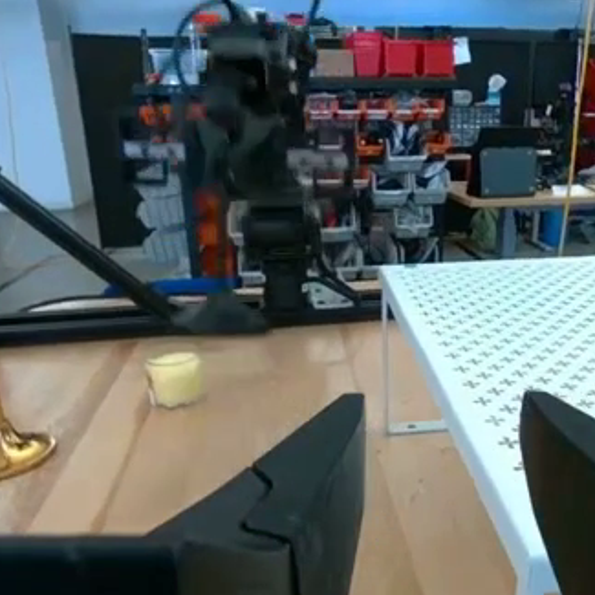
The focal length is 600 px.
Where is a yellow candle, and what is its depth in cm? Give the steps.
Pixel: (173, 368)
Opposite edges: (172, 353), (177, 406)
Size in pixels = √((177 - 172)² + (406 - 353)²) = 53 px
True size ≈ 4.8 cm
Depth = focal length × true size / size in pixels = 600 × 4.8 / 53 = 54.3 cm
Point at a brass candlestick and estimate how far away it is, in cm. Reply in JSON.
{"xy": [10, 451], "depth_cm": 44.8}
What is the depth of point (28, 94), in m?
4.253
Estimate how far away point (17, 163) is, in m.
4.407
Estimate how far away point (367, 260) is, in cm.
257.8
